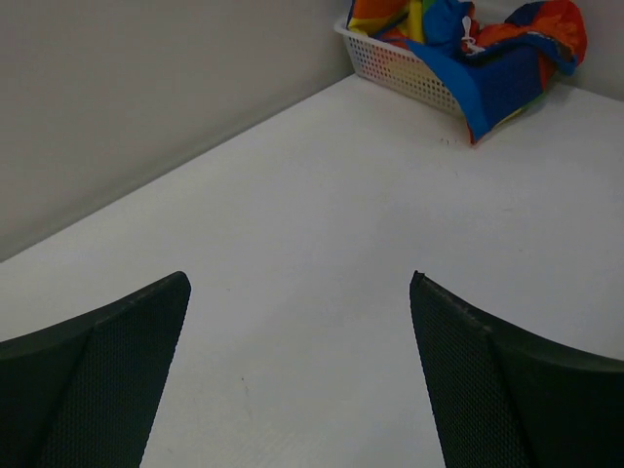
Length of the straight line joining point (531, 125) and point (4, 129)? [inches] 31.1 in
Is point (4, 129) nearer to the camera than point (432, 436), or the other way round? point (432, 436)
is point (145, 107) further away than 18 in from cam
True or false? true
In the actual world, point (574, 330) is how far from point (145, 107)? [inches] 26.0 in
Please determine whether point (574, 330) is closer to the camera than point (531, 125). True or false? true
